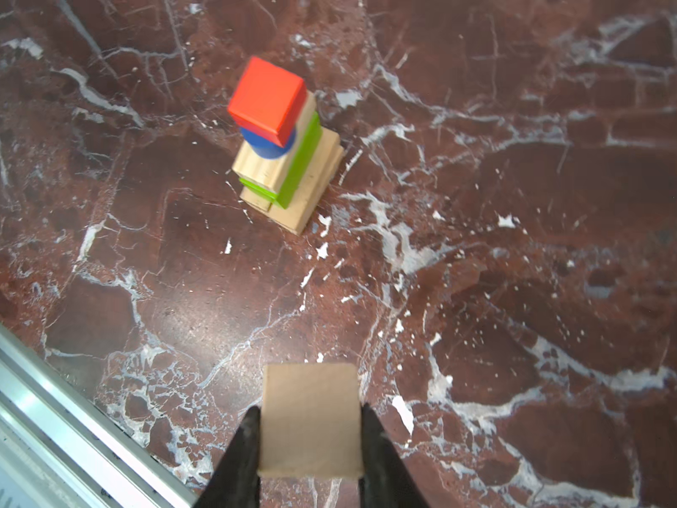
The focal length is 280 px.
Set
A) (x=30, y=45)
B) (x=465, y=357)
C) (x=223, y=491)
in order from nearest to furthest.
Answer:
(x=223, y=491) → (x=465, y=357) → (x=30, y=45)

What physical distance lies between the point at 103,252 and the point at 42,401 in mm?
144

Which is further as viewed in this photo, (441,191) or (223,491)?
(441,191)

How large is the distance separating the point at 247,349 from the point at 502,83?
11.38 inches

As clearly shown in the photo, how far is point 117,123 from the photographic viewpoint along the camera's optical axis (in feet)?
0.84

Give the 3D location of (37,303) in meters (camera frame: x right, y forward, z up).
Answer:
(-0.293, 0.245, -0.045)

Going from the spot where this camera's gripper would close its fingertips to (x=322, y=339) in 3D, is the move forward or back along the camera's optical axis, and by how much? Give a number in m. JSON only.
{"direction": "forward", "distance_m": 0.141}

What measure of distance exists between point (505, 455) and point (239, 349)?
216mm

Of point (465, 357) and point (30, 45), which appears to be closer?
point (465, 357)

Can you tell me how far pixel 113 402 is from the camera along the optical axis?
0.24 metres

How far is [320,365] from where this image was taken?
91 mm

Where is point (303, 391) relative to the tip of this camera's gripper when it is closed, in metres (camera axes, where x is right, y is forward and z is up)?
(0.001, -0.006, 0.012)

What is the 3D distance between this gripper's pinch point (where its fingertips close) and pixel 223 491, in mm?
37

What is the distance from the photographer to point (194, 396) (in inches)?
9.20

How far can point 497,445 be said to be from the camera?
0.736 feet

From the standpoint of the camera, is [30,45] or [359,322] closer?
[359,322]

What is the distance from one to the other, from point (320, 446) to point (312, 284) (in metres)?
0.16

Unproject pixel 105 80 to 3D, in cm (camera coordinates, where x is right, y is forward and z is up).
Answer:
(-23.1, 25.9, 16.1)

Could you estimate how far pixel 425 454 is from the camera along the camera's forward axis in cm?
22.5

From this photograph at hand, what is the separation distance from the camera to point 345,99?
0.815 feet

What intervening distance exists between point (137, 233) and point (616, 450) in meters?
0.41

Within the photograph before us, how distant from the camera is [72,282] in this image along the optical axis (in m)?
0.24

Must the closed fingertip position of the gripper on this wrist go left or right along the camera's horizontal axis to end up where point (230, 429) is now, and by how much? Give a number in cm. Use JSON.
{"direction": "left", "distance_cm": 7.9}

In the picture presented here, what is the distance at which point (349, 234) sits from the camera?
0.24m

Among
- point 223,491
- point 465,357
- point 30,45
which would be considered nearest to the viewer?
point 223,491

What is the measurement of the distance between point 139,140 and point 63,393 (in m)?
0.23

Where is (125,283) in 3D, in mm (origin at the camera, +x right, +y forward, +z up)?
(-198, 243, -26)
